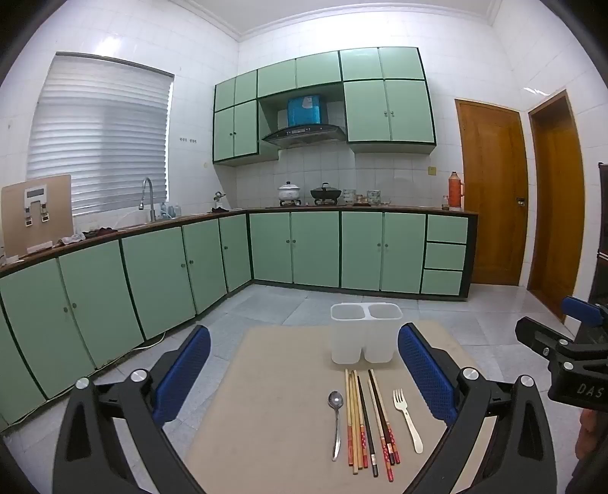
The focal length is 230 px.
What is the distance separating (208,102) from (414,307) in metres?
3.039

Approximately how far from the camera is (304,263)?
2.170m

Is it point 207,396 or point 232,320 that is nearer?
point 207,396

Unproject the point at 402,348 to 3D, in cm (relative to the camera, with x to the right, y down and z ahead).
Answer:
(5.0, 4.6, 10.5)

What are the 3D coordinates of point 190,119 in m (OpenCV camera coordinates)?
(-1.211, -1.488, 1.946)

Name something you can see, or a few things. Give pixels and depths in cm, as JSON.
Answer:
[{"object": "tan table", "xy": [273, 399], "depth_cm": 38.3}, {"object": "sink tap", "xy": [151, 205], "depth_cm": 161.2}, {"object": "cream fork", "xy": [409, 418], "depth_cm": 30.6}, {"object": "white two-compartment utensil holder", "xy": [365, 333], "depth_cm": 45.4}, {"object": "red thermos", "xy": [455, 190], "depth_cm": 164.6}, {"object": "metal spoon", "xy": [336, 421], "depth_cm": 32.6}]

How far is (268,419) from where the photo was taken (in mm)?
333

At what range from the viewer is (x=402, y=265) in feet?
6.019

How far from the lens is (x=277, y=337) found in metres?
0.601

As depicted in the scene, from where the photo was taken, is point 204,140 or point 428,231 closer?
point 428,231

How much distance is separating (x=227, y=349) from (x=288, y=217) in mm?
1274

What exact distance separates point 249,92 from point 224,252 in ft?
5.706

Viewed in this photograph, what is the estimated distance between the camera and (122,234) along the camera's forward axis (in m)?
1.053

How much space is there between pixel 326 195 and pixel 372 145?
0.646 m

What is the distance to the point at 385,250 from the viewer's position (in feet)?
6.108

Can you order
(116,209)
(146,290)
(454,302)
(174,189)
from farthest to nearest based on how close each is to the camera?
(174,189)
(454,302)
(116,209)
(146,290)

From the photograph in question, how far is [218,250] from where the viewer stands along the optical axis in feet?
6.159

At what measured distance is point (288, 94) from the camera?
1928 millimetres
